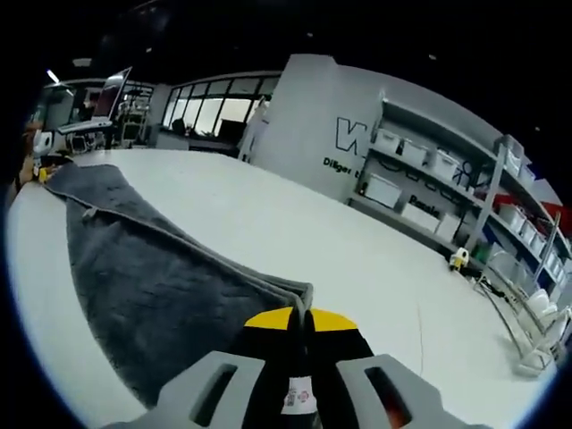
Along the camera's optical axis, how much farther is pixel (299, 173) than pixel (365, 120)? In cm, please. Roughly is fine. Say it as you would aloud. fifty-three centimetres
Checking: how far is pixel (143, 256) from pixel (269, 261)? In cm, please. Roughly is fine. Say it as you would aloud. seventeen centimetres
Quick one: depth of pixel (209, 320)? In cm, please. Roughly is fine. Say it as you would aloud. thirteen centimetres
Let me know the depth of pixel (263, 114). In cm, please. Roughly is fine. Say it as you would aloud. two hundred forty-six centimetres
